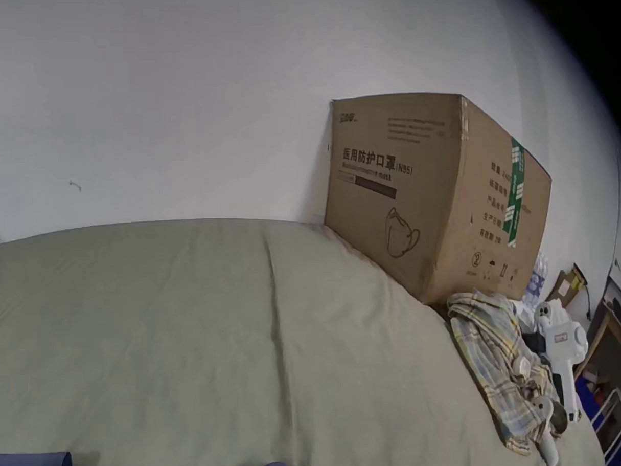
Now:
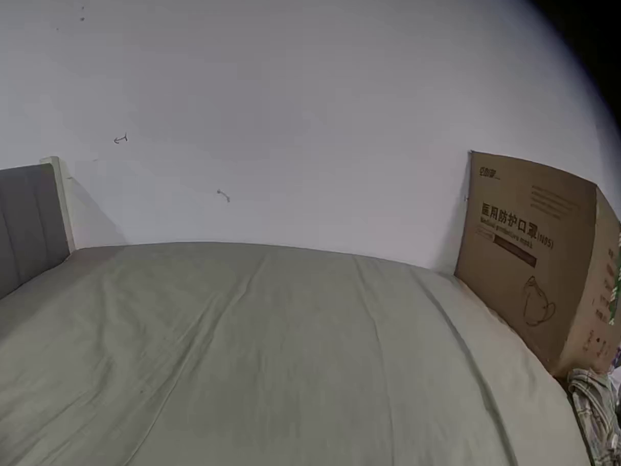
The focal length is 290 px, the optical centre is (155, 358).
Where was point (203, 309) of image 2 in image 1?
[21, 292]
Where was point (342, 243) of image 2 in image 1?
[192, 210]
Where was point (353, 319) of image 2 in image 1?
[147, 277]
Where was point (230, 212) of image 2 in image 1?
[83, 199]
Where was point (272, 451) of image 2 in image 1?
[10, 387]
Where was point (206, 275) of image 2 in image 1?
[43, 261]
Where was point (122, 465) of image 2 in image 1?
out of view
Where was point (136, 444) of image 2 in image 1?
out of view
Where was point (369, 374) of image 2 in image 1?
[127, 321]
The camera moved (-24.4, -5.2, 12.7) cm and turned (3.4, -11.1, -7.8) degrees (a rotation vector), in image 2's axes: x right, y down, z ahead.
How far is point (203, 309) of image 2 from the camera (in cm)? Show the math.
Same point in image 1: (21, 292)
Lens distortion: too large to triangulate
Depth ≈ 51.6 cm
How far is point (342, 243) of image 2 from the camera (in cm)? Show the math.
Same point in image 1: (192, 210)
Lens distortion: too large to triangulate
Depth ≈ 78.8 cm
